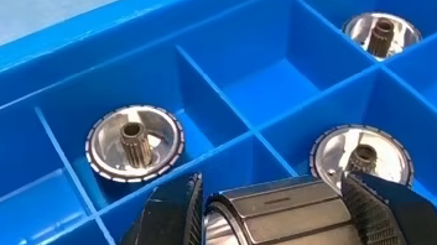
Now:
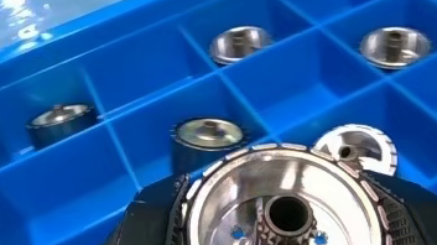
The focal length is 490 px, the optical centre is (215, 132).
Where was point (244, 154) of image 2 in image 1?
moved
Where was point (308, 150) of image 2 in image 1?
moved
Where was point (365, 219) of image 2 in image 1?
moved
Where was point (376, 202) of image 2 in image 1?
on the gripper
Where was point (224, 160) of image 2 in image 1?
moved
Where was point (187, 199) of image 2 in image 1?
on the gripper
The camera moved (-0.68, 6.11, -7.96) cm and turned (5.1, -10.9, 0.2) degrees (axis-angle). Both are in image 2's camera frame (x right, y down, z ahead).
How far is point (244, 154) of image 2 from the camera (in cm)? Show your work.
In image 1: it moved, so can't triangulate
Depth ≈ 9.0 cm
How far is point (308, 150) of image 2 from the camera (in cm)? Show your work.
In image 1: it moved, so can't triangulate
Depth ≈ 9.1 cm
